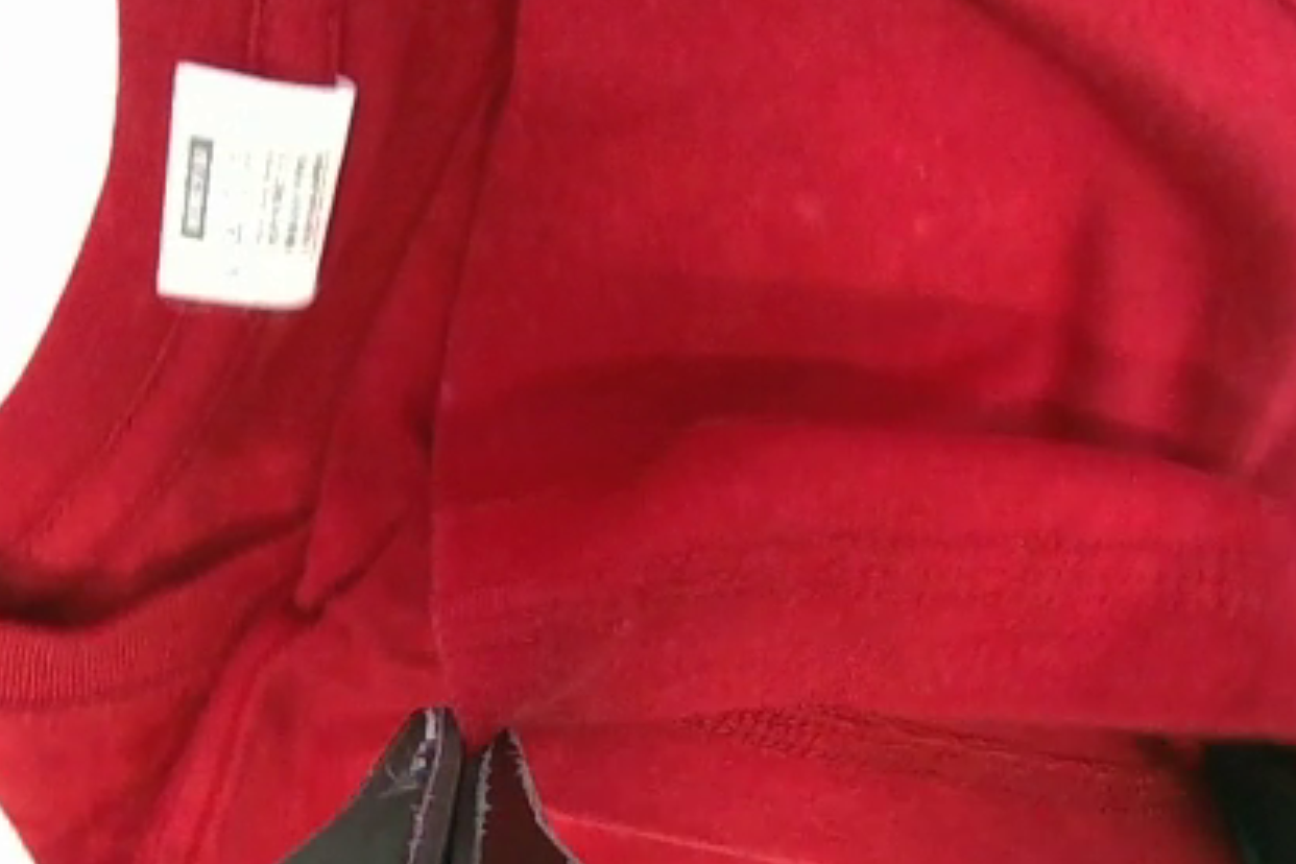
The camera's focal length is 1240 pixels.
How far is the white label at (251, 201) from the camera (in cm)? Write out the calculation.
True span ≈ 2.6 cm
Endpoints: (241, 304), (265, 80)
Span in pixels = √((265 - 241)² + (304 - 80)²) = 225 px
Depth = focal length · true span / span in pixels = 1240 · 2.6 / 225 = 14.3 cm
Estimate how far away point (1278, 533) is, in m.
0.169
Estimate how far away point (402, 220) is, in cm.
15.8
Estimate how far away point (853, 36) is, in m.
0.152
